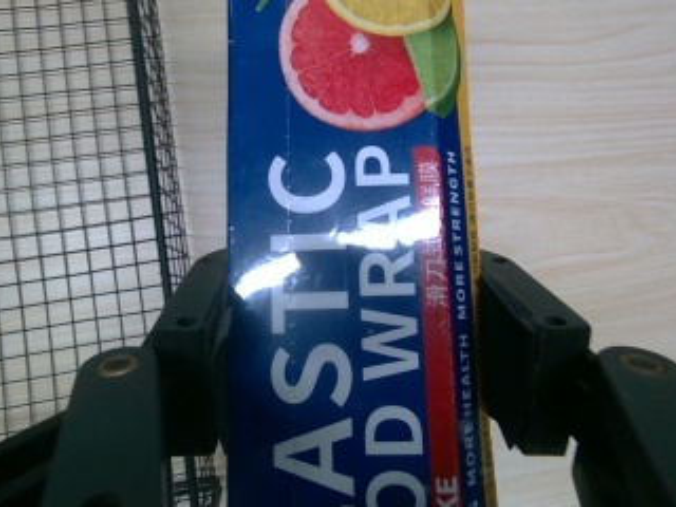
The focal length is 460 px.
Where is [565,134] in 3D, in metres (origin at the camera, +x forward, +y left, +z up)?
(0.297, -0.141, 0.075)

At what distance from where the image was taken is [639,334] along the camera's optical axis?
0.962 ft

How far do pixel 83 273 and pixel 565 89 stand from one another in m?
0.31

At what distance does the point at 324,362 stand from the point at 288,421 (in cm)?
1.0

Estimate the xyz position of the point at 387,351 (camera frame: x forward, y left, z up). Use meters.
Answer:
(0.071, -0.007, -0.015)

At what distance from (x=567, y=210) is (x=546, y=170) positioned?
0.03 m

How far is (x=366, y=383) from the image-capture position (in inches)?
2.77

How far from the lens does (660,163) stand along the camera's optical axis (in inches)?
12.03

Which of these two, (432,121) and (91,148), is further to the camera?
(91,148)

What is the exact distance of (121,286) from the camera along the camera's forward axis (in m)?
0.24

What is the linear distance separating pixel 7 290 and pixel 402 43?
250 millimetres

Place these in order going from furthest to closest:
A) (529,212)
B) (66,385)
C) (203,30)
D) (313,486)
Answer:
(529,212)
(203,30)
(66,385)
(313,486)

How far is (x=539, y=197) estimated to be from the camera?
290 millimetres

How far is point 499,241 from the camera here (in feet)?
0.93

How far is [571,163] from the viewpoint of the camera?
0.971 ft

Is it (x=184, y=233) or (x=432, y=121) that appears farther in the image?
(x=184, y=233)

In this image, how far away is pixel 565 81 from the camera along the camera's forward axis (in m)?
0.30

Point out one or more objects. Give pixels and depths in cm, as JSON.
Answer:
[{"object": "long plastic food wrap box", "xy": [347, 263], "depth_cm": 7.3}]
